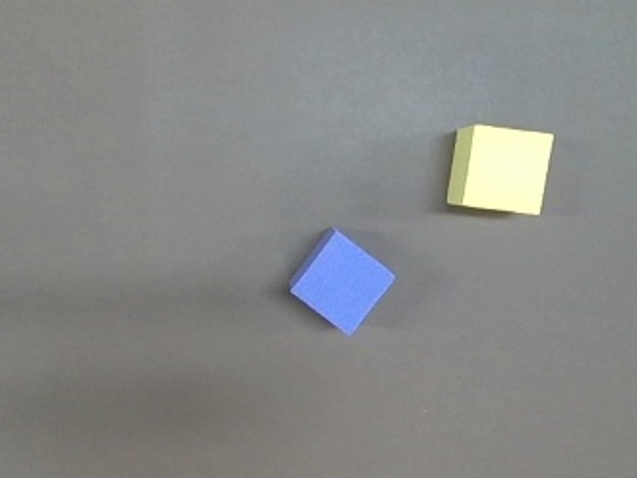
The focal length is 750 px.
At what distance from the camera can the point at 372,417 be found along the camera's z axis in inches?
26.02

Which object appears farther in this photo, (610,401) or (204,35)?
(610,401)

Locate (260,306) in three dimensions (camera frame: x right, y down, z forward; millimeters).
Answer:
(-51, 59, 648)

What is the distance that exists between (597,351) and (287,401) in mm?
273

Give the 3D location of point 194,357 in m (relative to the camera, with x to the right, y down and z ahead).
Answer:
(-0.110, 0.104, 0.649)

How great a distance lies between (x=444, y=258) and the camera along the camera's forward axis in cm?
65.2

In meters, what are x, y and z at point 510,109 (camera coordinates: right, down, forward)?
(0.157, -0.106, 0.643)

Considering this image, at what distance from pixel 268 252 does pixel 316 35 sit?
0.184 metres

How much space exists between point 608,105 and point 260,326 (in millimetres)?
344

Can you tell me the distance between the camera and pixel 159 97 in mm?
629

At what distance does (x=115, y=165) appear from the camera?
63.2cm

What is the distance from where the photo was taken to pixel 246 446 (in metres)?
0.658

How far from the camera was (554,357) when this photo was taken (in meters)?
0.663

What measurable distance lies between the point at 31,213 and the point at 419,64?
0.351 meters

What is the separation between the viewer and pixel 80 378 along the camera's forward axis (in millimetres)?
647

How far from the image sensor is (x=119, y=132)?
2.067 ft

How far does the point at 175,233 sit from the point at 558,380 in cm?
35.8

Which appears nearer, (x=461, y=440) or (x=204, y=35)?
(x=204, y=35)

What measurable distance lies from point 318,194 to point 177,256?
13.2cm

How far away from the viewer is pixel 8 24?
61.8cm
